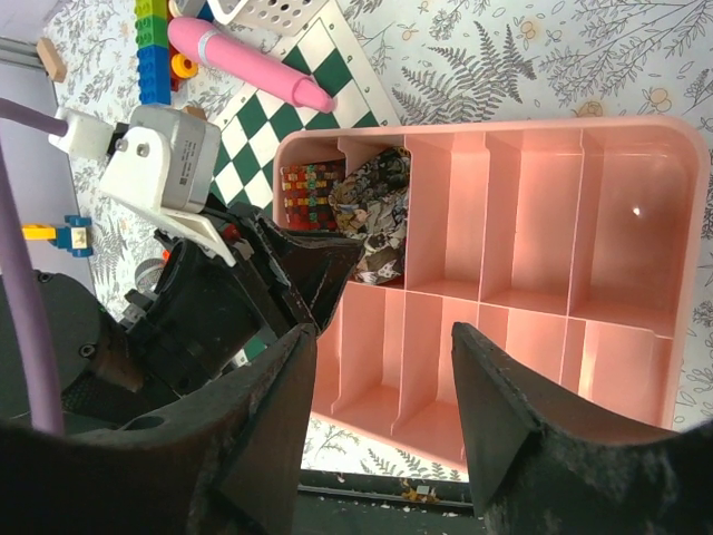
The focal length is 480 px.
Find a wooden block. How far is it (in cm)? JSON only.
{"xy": [55, 66], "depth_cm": 74.4}
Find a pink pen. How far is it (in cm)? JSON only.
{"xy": [195, 38], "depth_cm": 51.2}
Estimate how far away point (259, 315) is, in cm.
26.0
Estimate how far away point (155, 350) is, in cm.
23.4
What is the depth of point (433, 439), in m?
0.36
